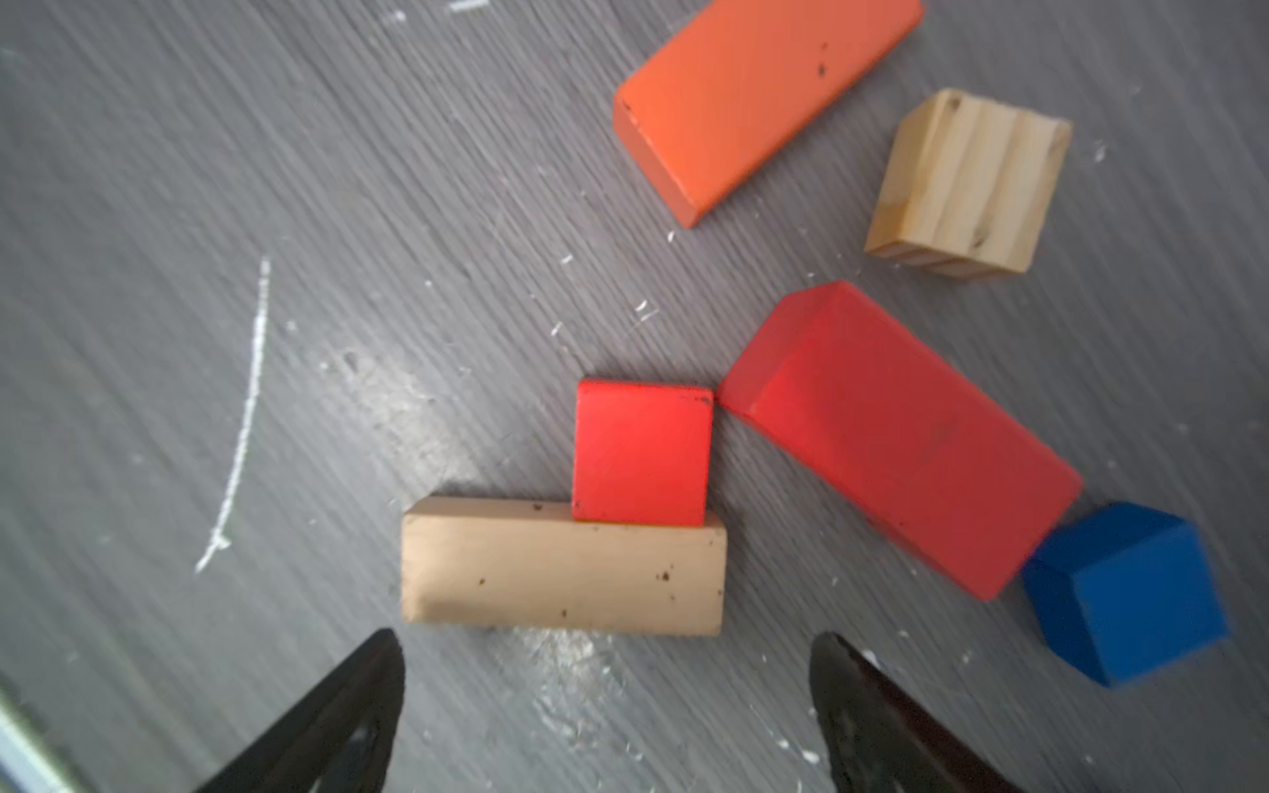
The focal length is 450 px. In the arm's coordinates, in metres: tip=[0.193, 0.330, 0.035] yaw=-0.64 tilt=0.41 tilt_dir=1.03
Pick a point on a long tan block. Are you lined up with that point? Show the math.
Long tan block: at (499, 563)
Where the gripper would land: (610, 627)
Gap right in the picture ≈ -0.025 m
Gap up in the picture ≈ 0.015 m
Picture right, in the arm's axes = (cos(yaw), sin(yaw)) = (cos(-0.64), sin(-0.64)) = (0.802, -0.597)
Picture up, in the arm's axes = (-sin(yaw), cos(yaw)) = (0.597, 0.802)
Move = gap right × picture right + gap up × picture up = -0.025 × (0.802, -0.597) + 0.015 × (0.597, 0.802) = (-0.011, 0.027) m
Goal = tip + move = (0.193, 0.330) + (-0.011, 0.027) = (0.182, 0.357) m
Length of the move = √((-0.011)² + 0.027²) = 0.029 m
Lined up (within 0.02 m)? 0.029 ≥ 0.02, so no
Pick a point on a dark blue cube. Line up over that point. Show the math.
Dark blue cube: at (1117, 579)
Where the gripper would land: (610, 627)
Gap right in the picture ≈ 0.112 m
Gap up in the picture ≈ 0.011 m
Picture right, in the arm's axes = (cos(yaw), sin(yaw)) = (cos(-0.64), sin(-0.64)) = (0.802, -0.597)
Picture up, in the arm's axes = (-sin(yaw), cos(yaw)) = (0.597, 0.802)
Move = gap right × picture right + gap up × picture up = 0.112 × (0.802, -0.597) + 0.011 × (0.597, 0.802) = (0.096, -0.058) m
Goal = tip + move = (0.193, 0.330) + (0.096, -0.058) = (0.289, 0.272) m
Length of the move = √(0.096² + (-0.058)²) = 0.112 m
Lined up before the move (within 0.02 m)? 0.112 ≥ 0.02, so no
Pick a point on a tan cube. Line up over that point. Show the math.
Tan cube: at (975, 158)
Where the gripper would land: (610, 627)
Gap right in the picture ≈ 0.076 m
Gap up in the picture ≈ 0.096 m
Picture right, in the arm's axes = (cos(yaw), sin(yaw)) = (cos(-0.64), sin(-0.64)) = (0.802, -0.597)
Picture up, in the arm's axes = (-sin(yaw), cos(yaw)) = (0.597, 0.802)
Move = gap right × picture right + gap up × picture up = 0.076 × (0.802, -0.597) + 0.096 × (0.597, 0.802) = (0.118, 0.032) m
Goal = tip + move = (0.193, 0.330) + (0.118, 0.032) = (0.311, 0.362) m
Length of the move = √(0.118² + 0.032²) = 0.122 m
Lined up before the move (within 0.02 m)? 0.122 ≥ 0.02, so no
